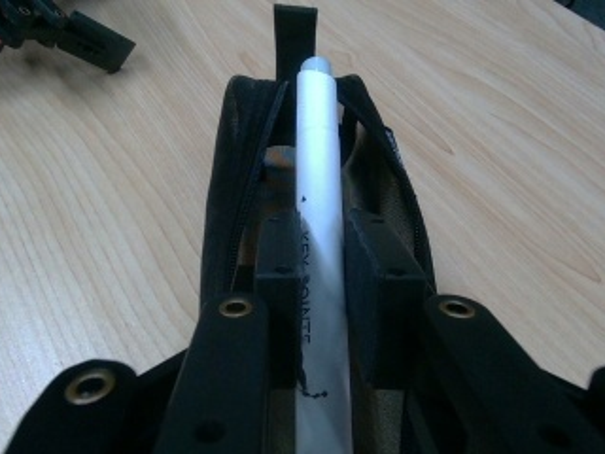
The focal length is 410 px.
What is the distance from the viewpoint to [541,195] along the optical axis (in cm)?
23.6

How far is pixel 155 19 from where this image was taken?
0.961 ft

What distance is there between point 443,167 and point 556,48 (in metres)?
0.16

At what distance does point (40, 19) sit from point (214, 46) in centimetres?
10.7

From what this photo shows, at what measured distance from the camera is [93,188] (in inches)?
8.45

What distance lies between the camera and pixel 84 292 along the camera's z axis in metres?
0.18

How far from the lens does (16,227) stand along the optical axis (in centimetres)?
19.9

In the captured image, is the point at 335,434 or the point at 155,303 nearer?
the point at 335,434

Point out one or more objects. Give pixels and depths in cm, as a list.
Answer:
- pouch (231, 178): 14.2 cm
- white pen (320, 235): 10.8 cm

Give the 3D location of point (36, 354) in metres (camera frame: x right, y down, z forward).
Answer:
(-0.114, 0.055, 0.169)

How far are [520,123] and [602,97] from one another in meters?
0.07

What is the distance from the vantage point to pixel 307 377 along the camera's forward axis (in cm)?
9.2

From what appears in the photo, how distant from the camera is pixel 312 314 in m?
0.10

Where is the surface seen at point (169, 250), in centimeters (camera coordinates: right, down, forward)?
(-6.6, 1.2, 20.0)

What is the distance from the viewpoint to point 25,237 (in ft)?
0.65

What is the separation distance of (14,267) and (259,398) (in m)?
0.19

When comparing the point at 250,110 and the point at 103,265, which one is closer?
the point at 250,110

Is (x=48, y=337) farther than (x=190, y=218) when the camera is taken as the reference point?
No
